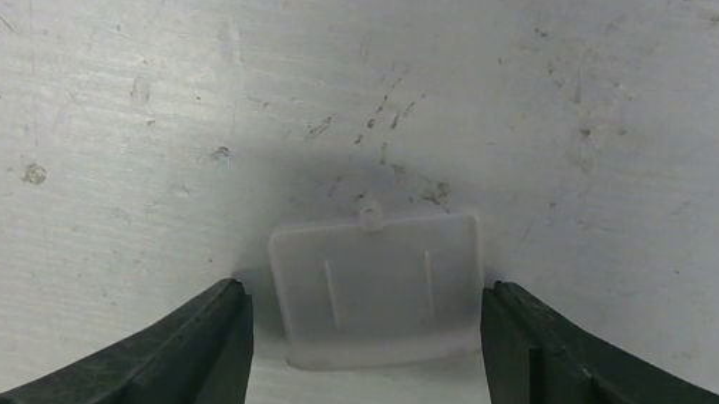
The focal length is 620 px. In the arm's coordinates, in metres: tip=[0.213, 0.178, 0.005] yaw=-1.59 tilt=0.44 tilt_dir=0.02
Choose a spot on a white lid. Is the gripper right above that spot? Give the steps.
White lid: pixel (376, 278)
Spot straight below the gripper: (366, 288)
Gap right in the image ≈ 0.002 m
Gap up in the image ≈ 0.003 m
Image right, in the arm's axes = (cos(yaw), sin(yaw)) = (cos(-1.59), sin(-1.59)) = (-0.019, -1.000)
Image up, in the arm's axes = (-sin(yaw), cos(yaw)) = (1.000, -0.019)
Move = gap right × image right + gap up × image up = 0.002 × (-0.019, -1.000) + 0.003 × (1.000, -0.019) = (0.003, -0.002) m
New position = tip + move = (0.213, 0.178) + (0.003, -0.002) = (0.216, 0.176) m
Length of the move = √(0.003² + (-0.002)²) = 0.004 m
Lined up (within 0.02 m)? 0.004 < 0.02, so yes
